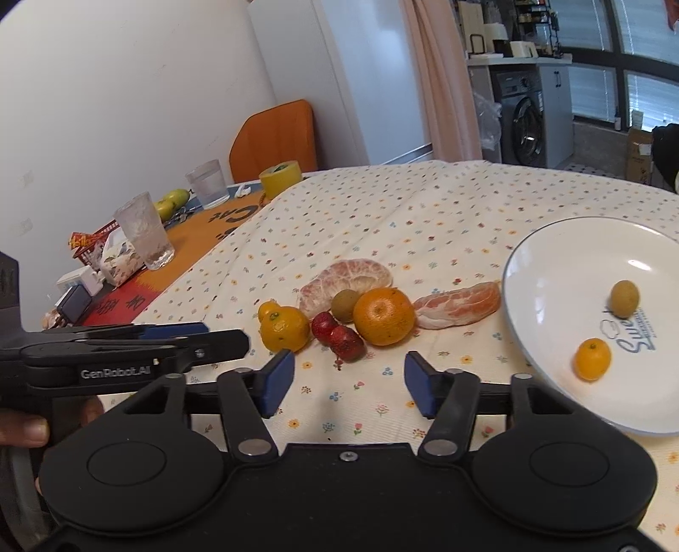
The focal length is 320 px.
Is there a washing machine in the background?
Yes, there is.
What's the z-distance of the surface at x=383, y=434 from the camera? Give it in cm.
17.3
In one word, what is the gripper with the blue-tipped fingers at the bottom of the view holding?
Nothing
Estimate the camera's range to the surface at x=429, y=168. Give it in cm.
49.5
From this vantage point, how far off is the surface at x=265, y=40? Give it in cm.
101.2
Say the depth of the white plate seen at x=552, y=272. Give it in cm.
21.4
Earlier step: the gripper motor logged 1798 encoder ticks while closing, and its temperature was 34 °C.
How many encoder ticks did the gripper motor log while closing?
The gripper motor logged 1798 encoder ticks while closing.
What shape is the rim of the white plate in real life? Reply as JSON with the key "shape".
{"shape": "circle"}
